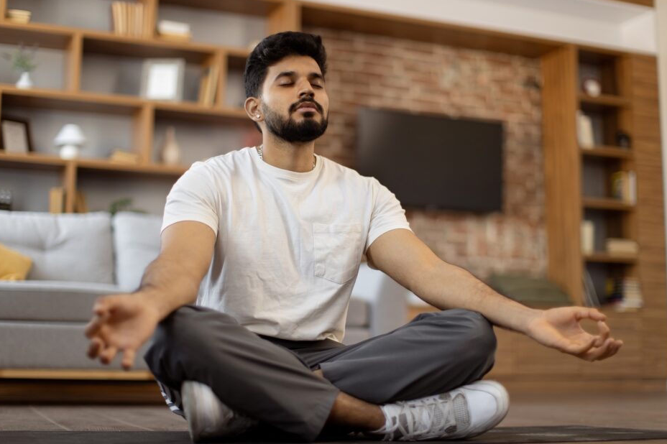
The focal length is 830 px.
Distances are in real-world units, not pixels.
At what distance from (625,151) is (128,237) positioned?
382 cm

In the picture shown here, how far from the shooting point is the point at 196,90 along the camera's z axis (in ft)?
17.6

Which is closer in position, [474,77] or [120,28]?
[120,28]

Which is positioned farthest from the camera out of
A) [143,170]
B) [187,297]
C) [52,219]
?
[143,170]

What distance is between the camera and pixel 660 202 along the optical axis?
6.21 metres

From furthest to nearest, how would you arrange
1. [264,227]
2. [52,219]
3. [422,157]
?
[422,157] → [52,219] → [264,227]

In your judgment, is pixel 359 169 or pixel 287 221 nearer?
pixel 287 221

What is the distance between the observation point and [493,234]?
613 cm

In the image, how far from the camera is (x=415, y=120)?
5.86 m

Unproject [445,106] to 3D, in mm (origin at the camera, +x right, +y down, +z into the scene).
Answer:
(832, -854, 6109)

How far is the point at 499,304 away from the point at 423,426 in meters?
0.29

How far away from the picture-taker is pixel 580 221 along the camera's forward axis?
5925mm

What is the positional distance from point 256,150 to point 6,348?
1835 millimetres

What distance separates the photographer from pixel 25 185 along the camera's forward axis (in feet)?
16.3

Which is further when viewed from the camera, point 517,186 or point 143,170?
point 517,186

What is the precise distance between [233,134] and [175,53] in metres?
0.64

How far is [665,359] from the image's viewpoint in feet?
19.7

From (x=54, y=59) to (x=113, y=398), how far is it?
94.8 inches

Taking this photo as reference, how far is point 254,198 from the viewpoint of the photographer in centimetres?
190

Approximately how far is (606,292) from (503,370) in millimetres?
1404

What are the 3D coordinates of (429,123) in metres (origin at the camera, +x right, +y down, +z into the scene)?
(0.69, -0.70, 5.91)

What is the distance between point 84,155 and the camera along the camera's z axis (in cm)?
513

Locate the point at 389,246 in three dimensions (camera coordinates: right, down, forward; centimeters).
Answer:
(13, 6, 195)
